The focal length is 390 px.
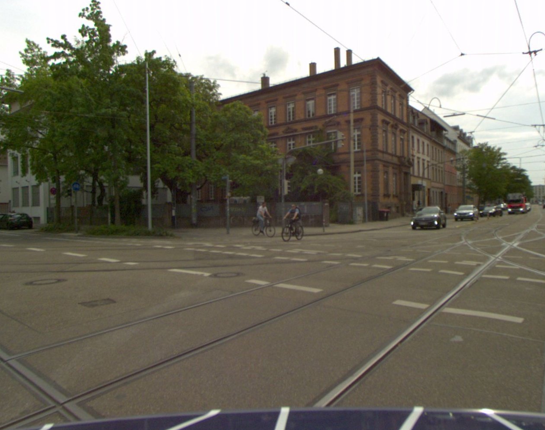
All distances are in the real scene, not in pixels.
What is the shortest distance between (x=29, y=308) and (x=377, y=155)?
34425 millimetres

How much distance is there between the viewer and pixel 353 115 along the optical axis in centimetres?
3377

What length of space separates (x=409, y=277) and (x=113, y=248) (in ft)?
40.3

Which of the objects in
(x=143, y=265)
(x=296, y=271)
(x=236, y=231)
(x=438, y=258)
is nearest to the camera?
(x=296, y=271)

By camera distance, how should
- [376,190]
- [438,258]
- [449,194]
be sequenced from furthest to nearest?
[449,194]
[376,190]
[438,258]

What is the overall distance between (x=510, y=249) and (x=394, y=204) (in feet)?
94.2

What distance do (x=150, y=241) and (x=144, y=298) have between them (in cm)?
1363

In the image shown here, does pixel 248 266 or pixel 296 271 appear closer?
pixel 296 271

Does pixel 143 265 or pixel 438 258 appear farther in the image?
pixel 143 265

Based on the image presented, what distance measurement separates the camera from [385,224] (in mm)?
29923

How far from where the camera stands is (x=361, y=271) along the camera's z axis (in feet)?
30.0

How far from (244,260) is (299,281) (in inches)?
153

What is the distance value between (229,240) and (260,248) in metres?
4.77

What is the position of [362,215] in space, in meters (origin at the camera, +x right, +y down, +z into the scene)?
(7.60, 0.00, 32.60)

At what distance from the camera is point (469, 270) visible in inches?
352

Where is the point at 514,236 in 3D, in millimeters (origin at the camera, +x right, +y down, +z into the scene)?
(11041, 971, 17554)

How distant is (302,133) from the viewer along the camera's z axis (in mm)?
44754

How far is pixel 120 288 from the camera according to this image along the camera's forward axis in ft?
27.3

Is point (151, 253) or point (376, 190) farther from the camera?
point (376, 190)

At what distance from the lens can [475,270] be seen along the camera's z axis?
8.95m

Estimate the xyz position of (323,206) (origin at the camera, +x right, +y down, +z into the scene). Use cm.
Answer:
(376, -59, 2834)

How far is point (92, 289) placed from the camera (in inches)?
325

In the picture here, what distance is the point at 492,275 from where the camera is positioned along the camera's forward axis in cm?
823
